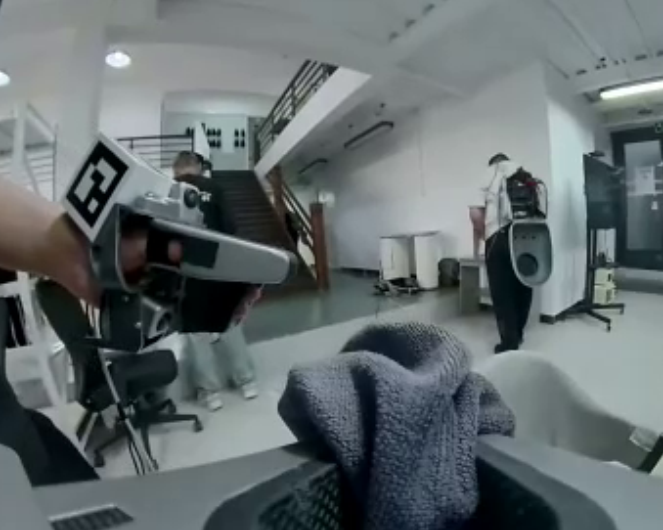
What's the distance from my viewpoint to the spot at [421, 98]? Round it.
About 12 feet.

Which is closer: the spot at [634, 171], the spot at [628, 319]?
The spot at [628, 319].

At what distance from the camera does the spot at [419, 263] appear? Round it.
About 12 feet.

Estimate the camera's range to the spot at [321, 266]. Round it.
About 15 feet.

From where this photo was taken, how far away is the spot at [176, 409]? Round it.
About 6 feet.

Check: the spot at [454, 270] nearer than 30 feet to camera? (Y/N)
Y.

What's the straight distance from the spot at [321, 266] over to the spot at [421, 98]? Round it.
About 9 feet.

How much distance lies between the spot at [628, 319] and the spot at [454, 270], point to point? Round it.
About 7 feet.

